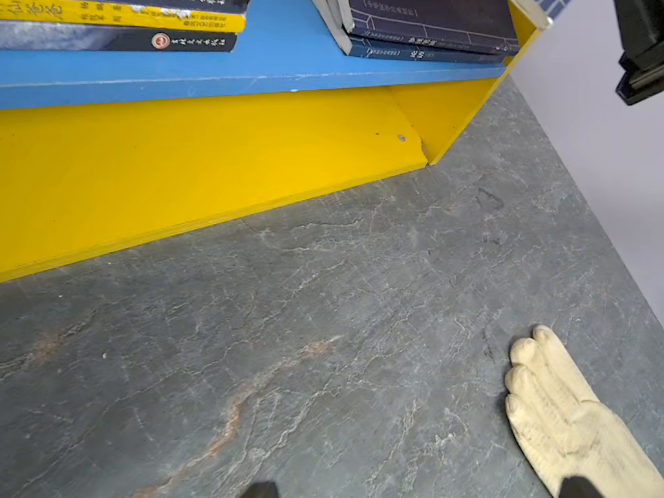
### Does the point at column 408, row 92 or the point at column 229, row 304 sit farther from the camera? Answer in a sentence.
I'd go with the point at column 408, row 92.

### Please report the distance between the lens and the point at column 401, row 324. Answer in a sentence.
I'd estimate 0.389 metres.

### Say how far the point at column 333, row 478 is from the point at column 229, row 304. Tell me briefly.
Estimated: 0.139 metres.

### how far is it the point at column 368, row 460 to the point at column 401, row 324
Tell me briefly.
Straight line: 0.114 metres.

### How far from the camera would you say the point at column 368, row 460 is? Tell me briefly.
Roughly 0.318 metres.

